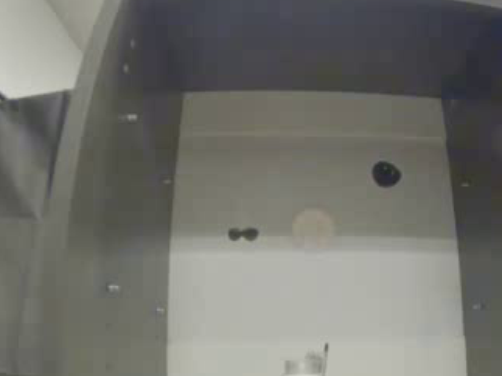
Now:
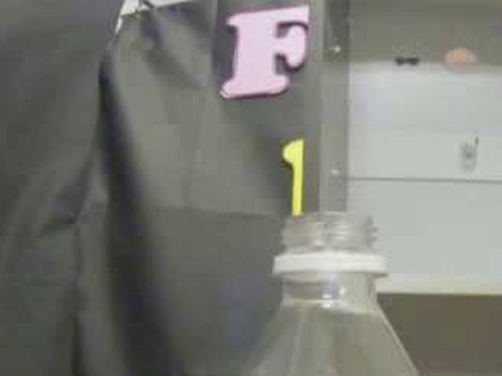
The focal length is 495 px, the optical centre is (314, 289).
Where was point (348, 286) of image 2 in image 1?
moved
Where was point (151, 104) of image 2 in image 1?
out of view
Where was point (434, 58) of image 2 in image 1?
[278, 227]
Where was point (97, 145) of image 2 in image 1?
out of view
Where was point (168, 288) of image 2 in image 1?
out of view
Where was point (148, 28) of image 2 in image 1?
out of view
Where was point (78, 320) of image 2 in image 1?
out of view
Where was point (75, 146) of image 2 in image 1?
out of view
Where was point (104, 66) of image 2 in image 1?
out of view
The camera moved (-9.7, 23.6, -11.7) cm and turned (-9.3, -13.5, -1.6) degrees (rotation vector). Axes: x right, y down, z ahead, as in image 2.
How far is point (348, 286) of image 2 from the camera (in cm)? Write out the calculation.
Same point in image 1: it moved, so can't triangulate
Estimated depth ~ 12.8 cm
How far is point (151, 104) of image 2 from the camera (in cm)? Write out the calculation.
Same point in image 1: out of view, so can't triangulate
Estimated depth ~ 123.5 cm
